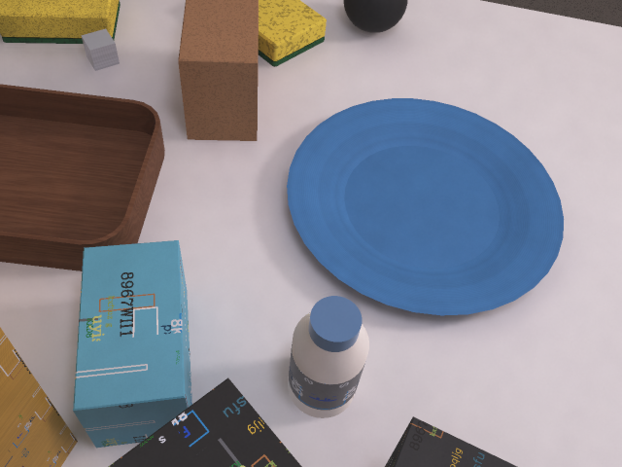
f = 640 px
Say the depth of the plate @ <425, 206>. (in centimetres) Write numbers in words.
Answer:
Fifty-four centimetres
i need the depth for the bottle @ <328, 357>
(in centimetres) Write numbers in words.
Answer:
Thirty-seven centimetres
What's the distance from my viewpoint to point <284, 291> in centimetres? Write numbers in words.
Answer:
Forty-eight centimetres
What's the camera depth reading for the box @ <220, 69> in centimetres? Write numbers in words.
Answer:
Fifty-one centimetres
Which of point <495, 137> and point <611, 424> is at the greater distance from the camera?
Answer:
Point <495, 137>
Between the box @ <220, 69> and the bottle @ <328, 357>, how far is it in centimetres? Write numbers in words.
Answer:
Twenty-six centimetres
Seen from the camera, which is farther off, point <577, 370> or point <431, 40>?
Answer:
Point <431, 40>
